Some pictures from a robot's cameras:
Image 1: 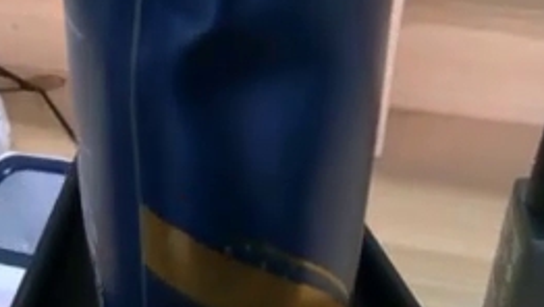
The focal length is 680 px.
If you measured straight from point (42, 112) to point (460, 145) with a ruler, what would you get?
approximately 371 mm

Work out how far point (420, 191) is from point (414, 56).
approximately 168 mm

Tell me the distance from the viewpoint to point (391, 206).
approximately 502 mm

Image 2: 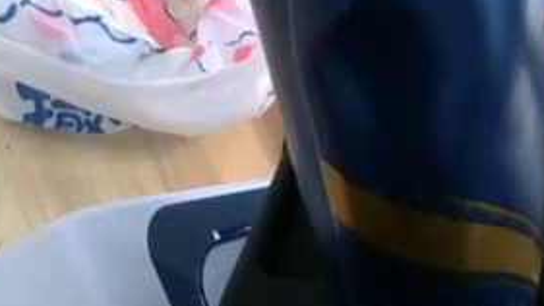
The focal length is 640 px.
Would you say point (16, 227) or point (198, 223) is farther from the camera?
point (16, 227)

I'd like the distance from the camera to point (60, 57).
approximately 190 mm

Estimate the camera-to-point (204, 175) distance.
approximately 298 mm

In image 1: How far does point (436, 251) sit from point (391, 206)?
approximately 56 mm

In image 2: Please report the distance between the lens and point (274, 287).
approximately 77 mm

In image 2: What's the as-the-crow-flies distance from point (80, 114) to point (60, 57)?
approximately 35 mm

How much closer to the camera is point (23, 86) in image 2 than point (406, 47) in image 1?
438 mm

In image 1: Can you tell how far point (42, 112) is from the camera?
approximately 622 mm

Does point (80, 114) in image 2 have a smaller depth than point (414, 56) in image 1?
yes

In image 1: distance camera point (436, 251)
approximately 456 mm

